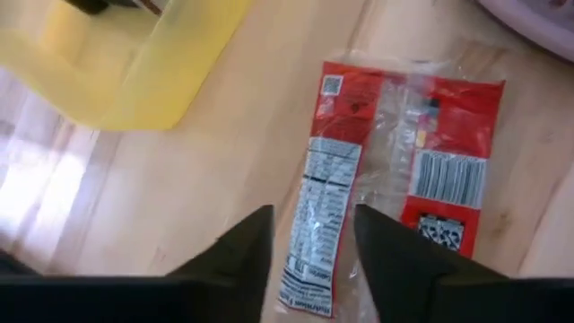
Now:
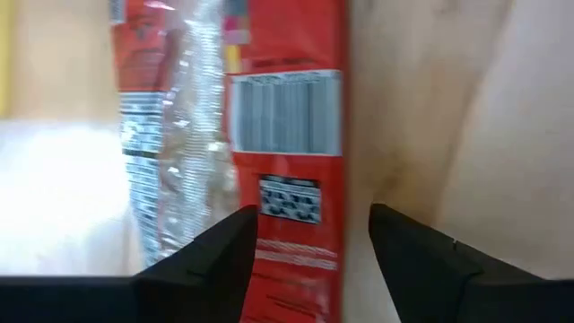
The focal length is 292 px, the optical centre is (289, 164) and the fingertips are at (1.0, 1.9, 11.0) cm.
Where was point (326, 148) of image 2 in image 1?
[473, 203]
